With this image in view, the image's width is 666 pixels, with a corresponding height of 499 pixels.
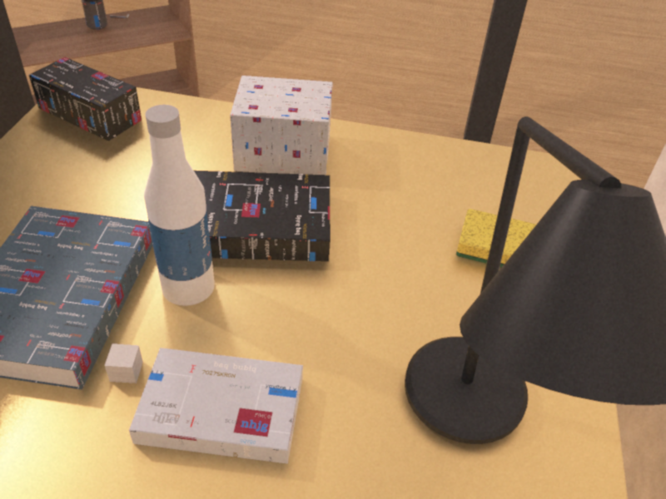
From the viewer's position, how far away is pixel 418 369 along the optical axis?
665 mm

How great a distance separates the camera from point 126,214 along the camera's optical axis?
33.02 inches

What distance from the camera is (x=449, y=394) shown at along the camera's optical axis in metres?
0.65

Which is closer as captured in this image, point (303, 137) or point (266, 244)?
point (266, 244)

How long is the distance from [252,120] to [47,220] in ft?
0.92

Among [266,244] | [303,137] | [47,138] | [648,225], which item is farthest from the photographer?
[47,138]

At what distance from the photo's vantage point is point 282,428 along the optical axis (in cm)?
60.1

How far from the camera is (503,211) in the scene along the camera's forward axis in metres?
0.55

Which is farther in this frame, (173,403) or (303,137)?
(303,137)

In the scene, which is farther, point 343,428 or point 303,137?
point 303,137

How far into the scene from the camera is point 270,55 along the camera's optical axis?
101.26 inches

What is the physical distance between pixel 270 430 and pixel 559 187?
1.838 ft

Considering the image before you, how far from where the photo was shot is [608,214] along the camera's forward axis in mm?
326

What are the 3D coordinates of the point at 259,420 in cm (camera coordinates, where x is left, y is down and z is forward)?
(6.8, 15.8, 60.6)

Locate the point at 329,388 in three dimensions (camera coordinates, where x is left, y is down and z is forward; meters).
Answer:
(0.004, 0.142, 0.665)

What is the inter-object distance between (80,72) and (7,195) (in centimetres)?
23.2

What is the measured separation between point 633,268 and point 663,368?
0.163 ft

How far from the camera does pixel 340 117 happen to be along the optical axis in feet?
7.47

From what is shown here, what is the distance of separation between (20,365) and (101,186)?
309mm

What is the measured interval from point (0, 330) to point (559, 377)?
55.7cm

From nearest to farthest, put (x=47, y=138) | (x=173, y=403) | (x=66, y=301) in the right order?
(x=173, y=403), (x=66, y=301), (x=47, y=138)

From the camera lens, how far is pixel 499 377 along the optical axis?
66.3 centimetres

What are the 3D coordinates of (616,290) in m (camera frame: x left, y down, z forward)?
(-0.138, 0.020, 0.318)
